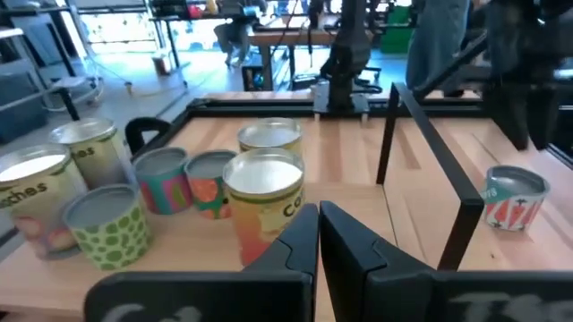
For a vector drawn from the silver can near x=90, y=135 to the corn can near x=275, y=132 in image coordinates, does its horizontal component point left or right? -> Right.
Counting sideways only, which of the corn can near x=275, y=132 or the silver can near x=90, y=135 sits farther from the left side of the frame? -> The corn can.
